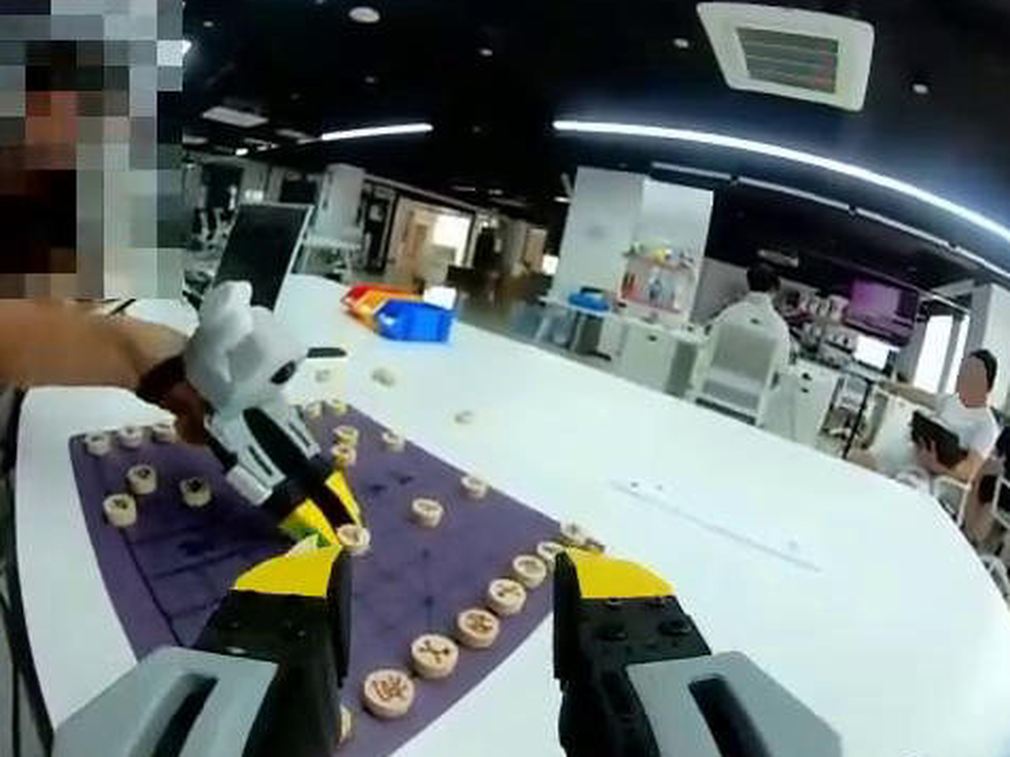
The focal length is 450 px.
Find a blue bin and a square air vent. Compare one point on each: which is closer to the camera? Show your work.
Blue bin: pixel (406, 319), depth ~ 102.4 cm
Square air vent: pixel (777, 64), depth ~ 156.5 cm
Compare the depths: 102.4 < 156.5
Closer to the camera: blue bin
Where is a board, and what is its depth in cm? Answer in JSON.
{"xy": [170, 565], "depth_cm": 23.4}
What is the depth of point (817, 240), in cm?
412.7
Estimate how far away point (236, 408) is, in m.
0.28
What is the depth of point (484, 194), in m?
5.20
